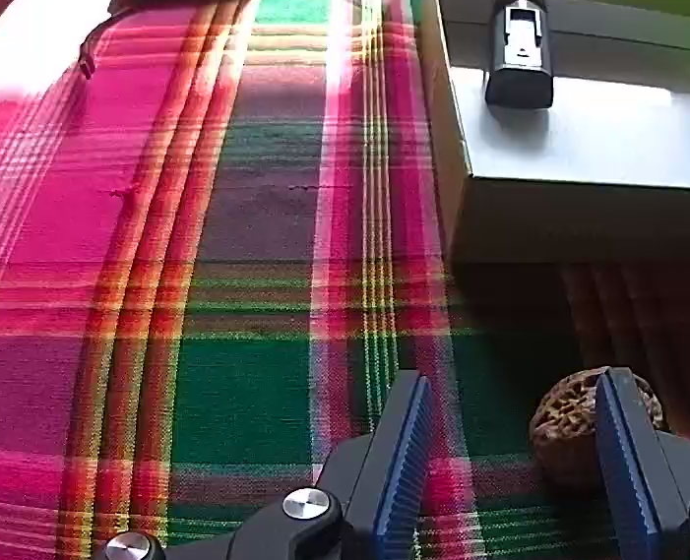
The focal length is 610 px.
farthest of pixel (634,525) and pixel (133,446): pixel (133,446)
the walnut @ (571,431) distance from lens: 12.7 centimetres
farther item, pixel (486,527) vs pixel (329,176): pixel (329,176)
